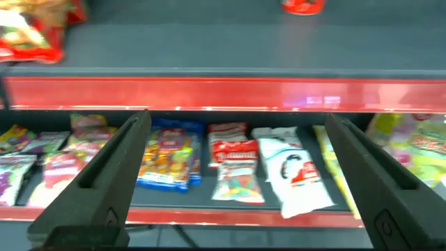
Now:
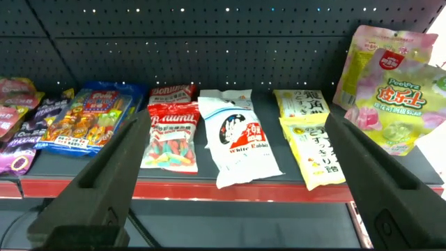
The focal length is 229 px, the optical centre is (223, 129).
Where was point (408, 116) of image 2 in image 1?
[437, 159]
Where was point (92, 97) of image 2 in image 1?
[163, 135]
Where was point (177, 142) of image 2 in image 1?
[244, 177]
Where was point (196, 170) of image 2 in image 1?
[262, 201]
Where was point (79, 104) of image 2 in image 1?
[155, 142]
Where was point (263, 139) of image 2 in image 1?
[317, 176]
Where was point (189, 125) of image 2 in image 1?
[251, 161]
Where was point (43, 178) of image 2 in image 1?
[137, 208]
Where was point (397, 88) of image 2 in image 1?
[428, 137]
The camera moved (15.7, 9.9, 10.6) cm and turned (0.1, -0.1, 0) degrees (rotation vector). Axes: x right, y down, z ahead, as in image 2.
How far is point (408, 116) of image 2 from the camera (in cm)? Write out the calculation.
Same point in image 1: (437, 159)
Lens distortion: small
Corrected for the turn = (437, 159) rotated by (-0.1, 0.1, 0) degrees = (438, 159)
Disparity in y = 159 - 116 = 43 px
Pixels from centre = 159 - 129 = 30 px
Depth = (focal length · move down - pixels from centre · move ahead) / disparity = (229 · 9.9 - 30 · 10.6) / 43 = (2267.1 - 318) / 43 = 1949.1 / 43 = 45.3 cm
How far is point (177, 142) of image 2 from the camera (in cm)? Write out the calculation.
Same point in image 1: (244, 177)
Lens distortion: small
Corrected for the turn = (244, 177) rotated by (-0.1, 0.1, 0) degrees = (244, 177)
Disparity in x = 244 - 177 = 67 px
Pixels from centre = 244 - 223 = 21 px
Depth = (focal length · move right - pixels from centre · move ahead) / disparity = (229 · 15.7 - 21 · 10.6) / 67 = (3595.3 - 222.6) / 67 = 3372.7 / 67 = 50.3 cm
